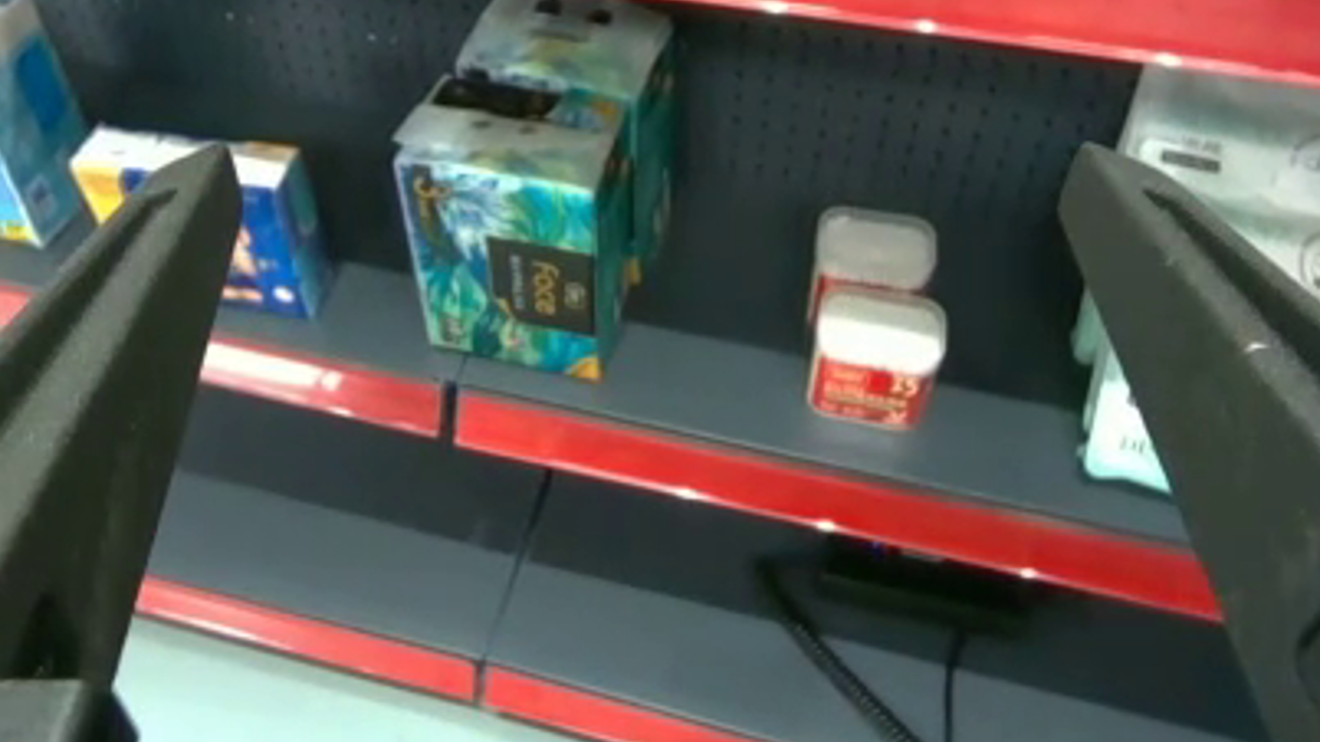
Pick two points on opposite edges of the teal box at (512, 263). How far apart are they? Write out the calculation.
Real span ≈ 19.3 cm
Endpoints: (512, 87), (512, 359)
Apparent span = 359 - 87 = 272 px
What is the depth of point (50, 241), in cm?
84.3
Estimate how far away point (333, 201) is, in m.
0.894
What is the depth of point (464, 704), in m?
0.973
